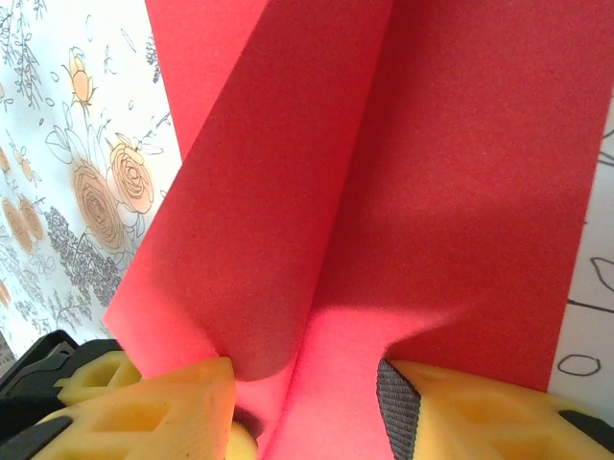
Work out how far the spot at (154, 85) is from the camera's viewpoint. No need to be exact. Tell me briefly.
The spot at (154, 85) sits 11 cm from the camera.
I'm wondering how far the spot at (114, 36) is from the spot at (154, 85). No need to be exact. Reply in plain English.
Straight-line distance, the spot at (154, 85) to the spot at (114, 36): 2 cm.
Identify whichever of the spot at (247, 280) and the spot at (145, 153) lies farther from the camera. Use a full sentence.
For the spot at (247, 280) versus the spot at (145, 153), the deeper object is the spot at (145, 153).
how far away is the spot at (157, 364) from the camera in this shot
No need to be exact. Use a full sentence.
The spot at (157, 364) has a depth from the camera of 9 cm.
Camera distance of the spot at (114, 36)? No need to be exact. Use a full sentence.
The distance from the camera to the spot at (114, 36) is 11 cm.
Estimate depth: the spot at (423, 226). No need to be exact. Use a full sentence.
From the viewpoint of this photo, the spot at (423, 226) is 7 cm away.
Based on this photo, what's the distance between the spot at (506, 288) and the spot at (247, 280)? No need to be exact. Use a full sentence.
The direct distance between the spot at (506, 288) and the spot at (247, 280) works out to 5 cm.
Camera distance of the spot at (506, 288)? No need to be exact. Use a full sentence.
The distance from the camera to the spot at (506, 288) comes out to 7 cm.
